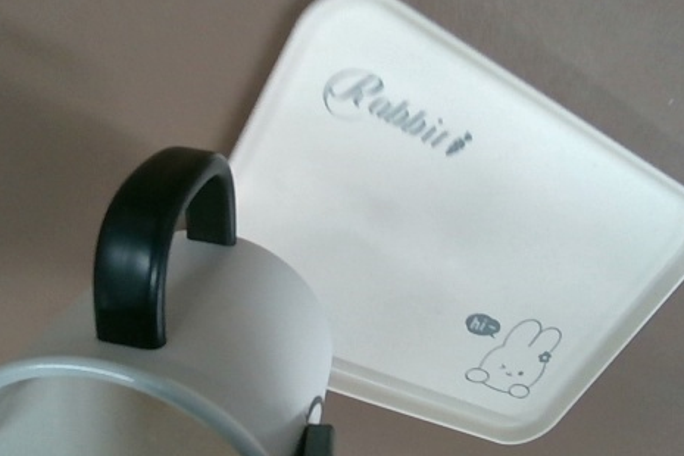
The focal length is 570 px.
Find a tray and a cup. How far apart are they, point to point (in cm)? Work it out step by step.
Tray: at (487, 247), depth ~ 35.4 cm
Cup: at (183, 372), depth ~ 11.4 cm
Difference in the image plane ~ 13.1 cm
Depth difference = 35.4 - 11.4 = 24.0 cm
Straight-line distance = sqrt(difference in the image plane**2 + depth difference**2) = sqrt(13.1**2 + 24.0**2) = 27.3 cm
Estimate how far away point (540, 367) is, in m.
0.411
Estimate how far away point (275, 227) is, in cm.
32.1
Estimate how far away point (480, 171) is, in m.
0.328
